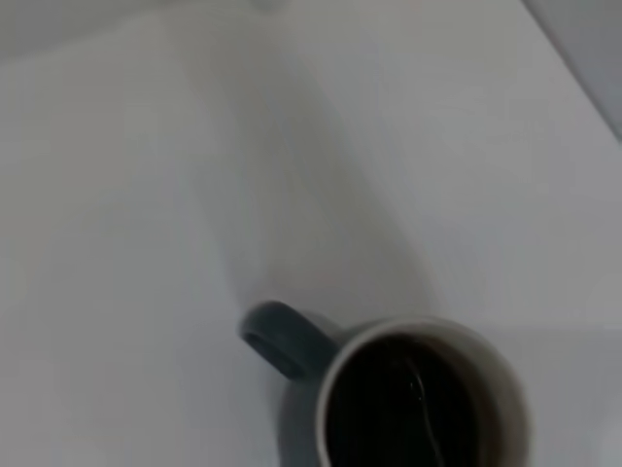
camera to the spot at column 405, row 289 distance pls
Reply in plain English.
I'd say 30.7 centimetres.
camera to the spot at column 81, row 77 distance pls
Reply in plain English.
I'd say 31.4 centimetres.
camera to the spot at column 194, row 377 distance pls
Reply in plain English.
I'd say 27.5 centimetres.
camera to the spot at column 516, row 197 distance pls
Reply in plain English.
I'd say 33.6 centimetres.
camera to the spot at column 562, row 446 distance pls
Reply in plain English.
I'd say 29.5 centimetres.
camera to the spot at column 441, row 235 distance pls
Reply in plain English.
I'd say 32.0 centimetres.
